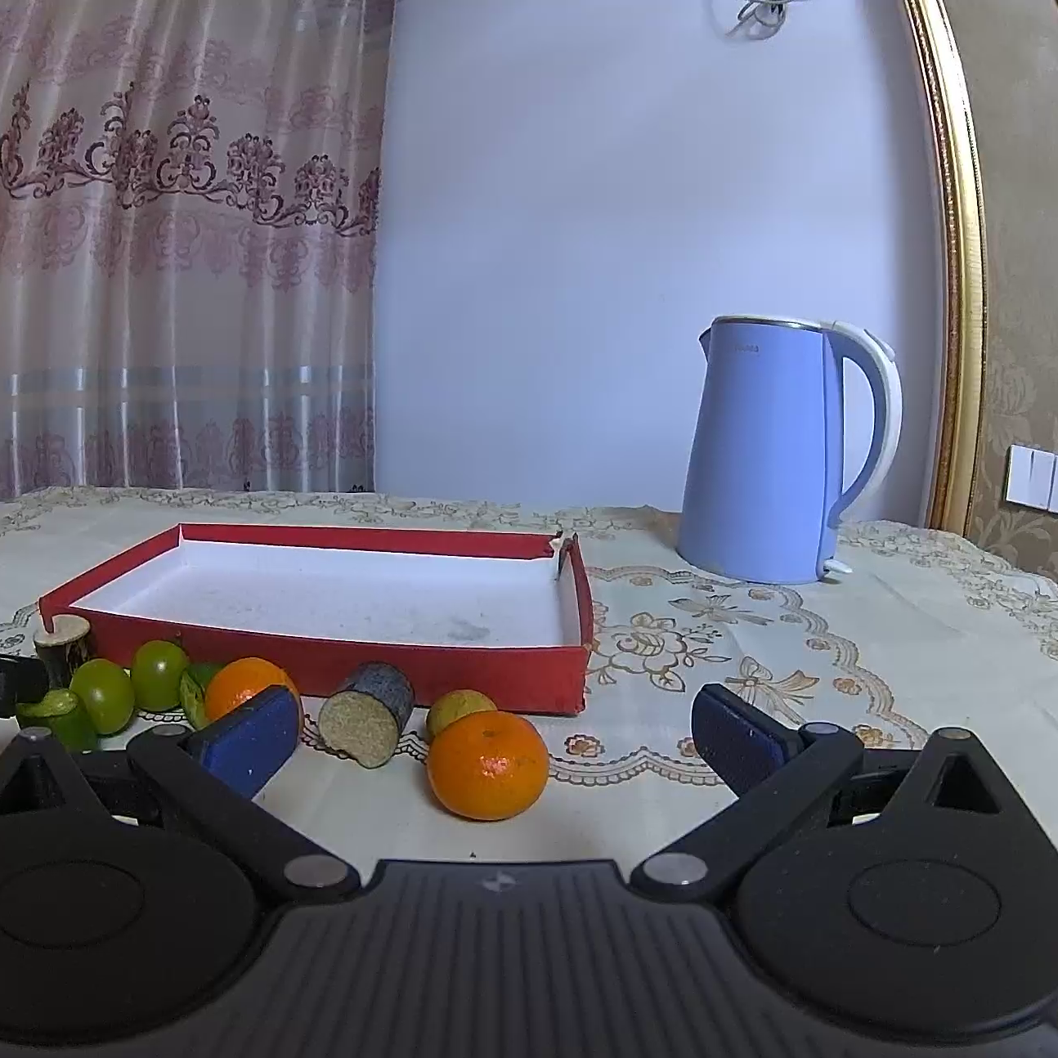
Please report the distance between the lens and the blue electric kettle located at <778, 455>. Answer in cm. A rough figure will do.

47 centimeters

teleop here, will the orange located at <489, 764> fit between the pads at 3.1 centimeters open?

no

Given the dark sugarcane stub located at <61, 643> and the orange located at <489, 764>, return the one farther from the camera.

the dark sugarcane stub

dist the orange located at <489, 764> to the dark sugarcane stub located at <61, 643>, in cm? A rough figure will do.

22 centimeters

